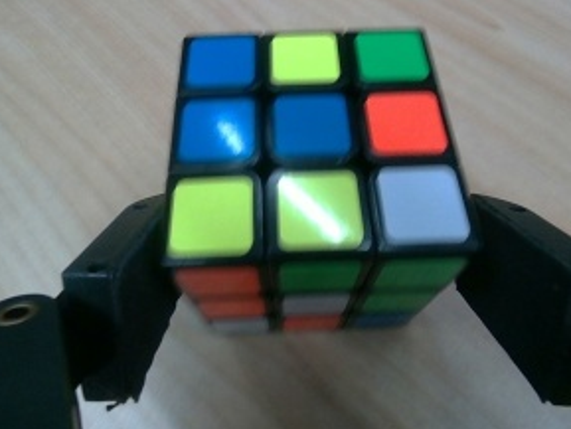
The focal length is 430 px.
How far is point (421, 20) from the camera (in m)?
0.18
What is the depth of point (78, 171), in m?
0.15
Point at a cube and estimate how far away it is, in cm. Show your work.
Position in the image: (315, 176)
Edge pixels: (167, 187), (461, 174)
Size in the image = √((461 − 167)² + (187 − 174)²) = 294 px
True size ≈ 4.9 cm
Depth = focal length × true size / size in the image = 430 × 4.9 / 294 = 7.2 cm
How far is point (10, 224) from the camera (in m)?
0.14
